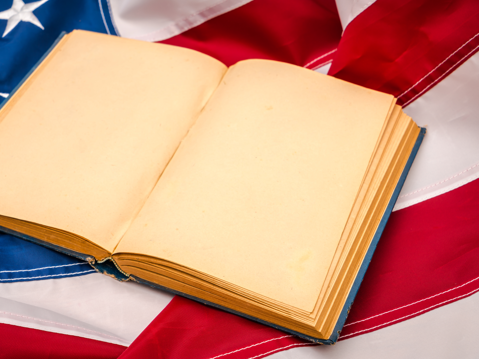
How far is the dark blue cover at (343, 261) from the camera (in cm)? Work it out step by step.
Endpoints: (138, 281), (425, 129)
Physical size: about 21.3 cm
Apparent size = sqrt((425 - 138)^2 + (281 - 129)^2) = 325 px
Focal length: about 990 px
Distance from the camera = focal length * physical size / apparent size = 990 * 21.3 / 325 = 64.9 cm
